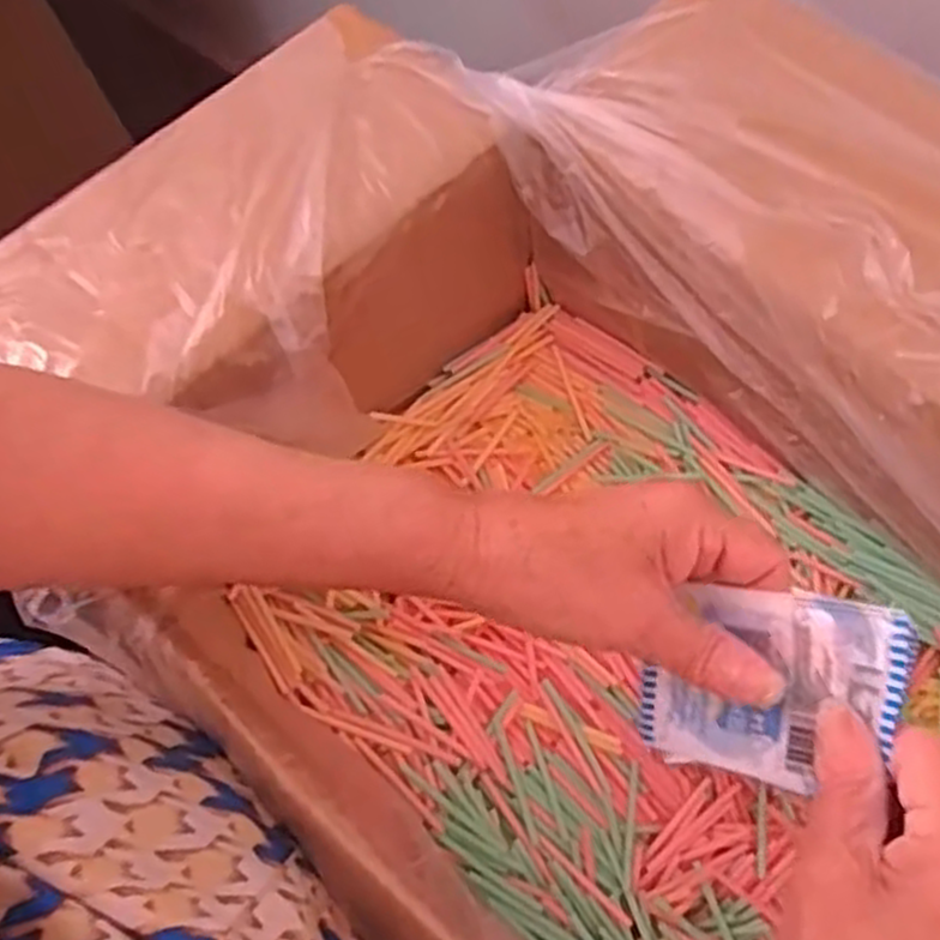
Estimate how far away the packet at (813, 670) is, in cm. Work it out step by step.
Edge pixels: (641, 684), (908, 684)
Real span ≈ 9.7 cm
Span in pixels = 908 - 641 = 267 px
Focal length ≈ 910 px
Distance from the camera = focal length × real span / span in pixels = 910 × 9.7 / 267 = 33.1 cm
